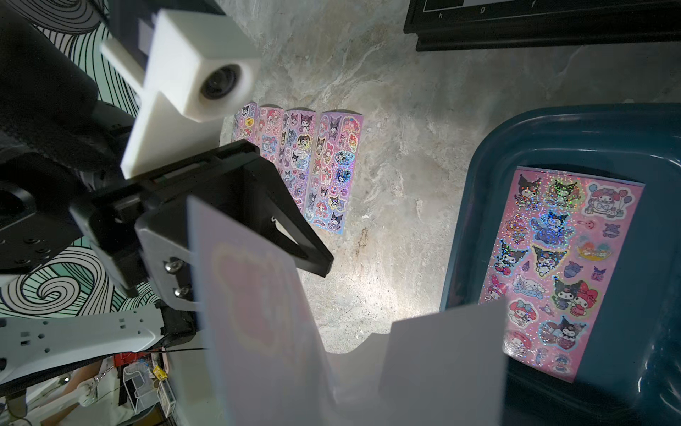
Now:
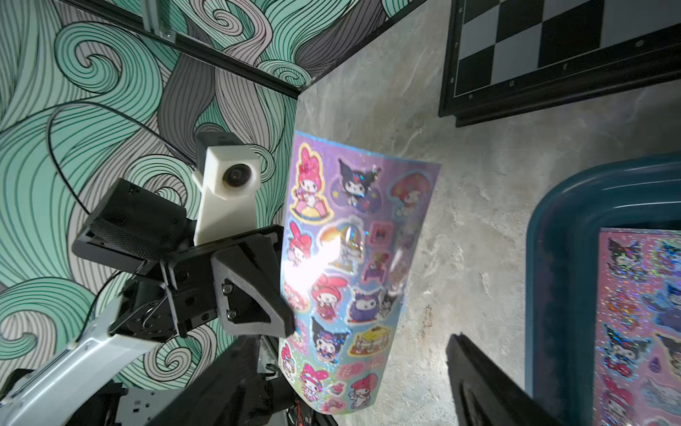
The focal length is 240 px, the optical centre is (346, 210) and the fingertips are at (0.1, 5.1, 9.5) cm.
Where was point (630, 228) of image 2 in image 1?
[537, 167]
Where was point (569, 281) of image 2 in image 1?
[485, 208]
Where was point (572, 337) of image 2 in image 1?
[478, 249]
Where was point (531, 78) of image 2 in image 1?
[502, 8]
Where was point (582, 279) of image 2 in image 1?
[494, 207]
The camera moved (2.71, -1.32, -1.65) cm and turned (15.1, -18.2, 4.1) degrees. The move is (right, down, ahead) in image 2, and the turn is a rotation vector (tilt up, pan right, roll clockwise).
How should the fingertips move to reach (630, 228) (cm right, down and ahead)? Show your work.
In image 1: (537, 167)
Lens distortion: small
Corrected for the turn = (537, 167) rotated by (-15.1, 18.2, -4.1) degrees = (699, 205)
Parallax in x = 699 − 630 = 69 px
Pixels from centre = 699 − 346 = 353 px
Depth = (focal length × move right − pixels from centre × move ahead) / parallax = (240 × 2.71 − 353 × (-1.65)) / 69 = (650.4 − (-582.45)) / 69 = 1232.85 / 69 = 17.9 cm
Right of the camera ≈ 21.3 cm
Down from the camera ≈ 1.2 cm
Offset = (right, down, depth) − fingertips = (21.3, 1.2, 17.9) − (0.1, 5.1, 9.5) = (21.2, -3.9, 8.4) cm
Between the fingers? no
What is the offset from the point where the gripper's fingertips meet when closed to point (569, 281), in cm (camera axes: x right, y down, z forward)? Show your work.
In image 1: (485, 208)
Lens distortion: small
Corrected for the turn = (485, 208) rotated by (-15.1, 18.2, -4.1) degrees = (625, 266)
Parallax in x = 625 − 569 = 56 px
Pixels from centre = 625 − 346 = 279 px
Depth = (focal length × move right − pixels from centre × move ahead) / parallax = (240 × 2.71 − 279 × (-1.65)) / 56 = (650.4 − (-460.35)) / 56 = 1110.75 / 56 = 19.8 cm
Right of the camera ≈ 18.5 cm
Down from the camera ≈ 5.5 cm
Offset = (right, down, depth) − fingertips = (18.5, 5.5, 19.8) − (0.1, 5.1, 9.5) = (18.4, 0.4, 10.3) cm
Between the fingers? no
